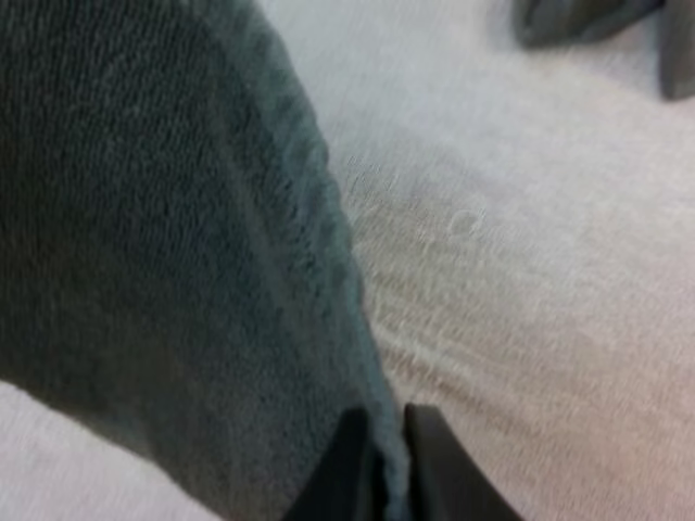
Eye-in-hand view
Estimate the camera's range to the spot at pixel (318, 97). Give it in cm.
47.5cm
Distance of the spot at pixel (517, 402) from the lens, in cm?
43.5cm
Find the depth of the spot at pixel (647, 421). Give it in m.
0.427m
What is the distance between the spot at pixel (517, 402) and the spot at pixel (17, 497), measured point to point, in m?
0.322m
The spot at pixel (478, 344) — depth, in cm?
44.2cm
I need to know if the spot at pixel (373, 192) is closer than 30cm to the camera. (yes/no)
no
